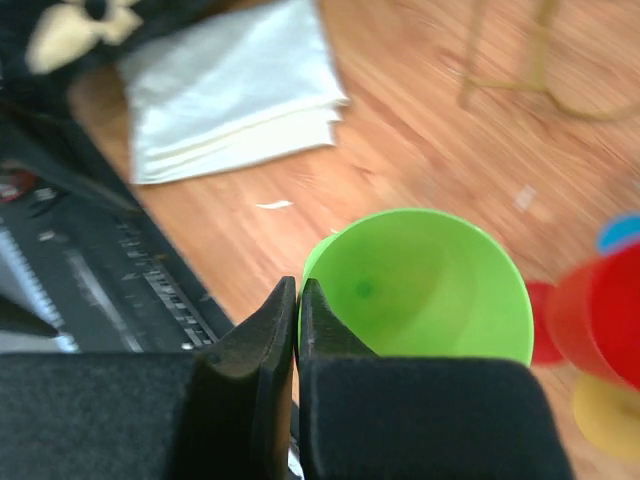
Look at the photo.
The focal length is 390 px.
What is the true 3D distance from the spot at (488,123) to the spot at (523,395)?
That's roughly 420 mm.
How far apart are the bowl at (430,290) and the spot at (346,347) in real space, point to point?
roughly 113 mm
Which is nearer to the camera, would you say: the spot at (595,367) or the spot at (90,304)?
I'd say the spot at (595,367).
What's the distance to the spot at (183,306) from the camera position?
That's 407 mm.
Figure out whether the bowl at (430,290) or the spot at (488,123) is nearer the camera.
That's the bowl at (430,290).
how far is it the spot at (562,325) to the spot at (183,306)
I'd say 337 mm.
Can you tell how far the spot at (562,325) is from the camera?
Looks like 225 mm.
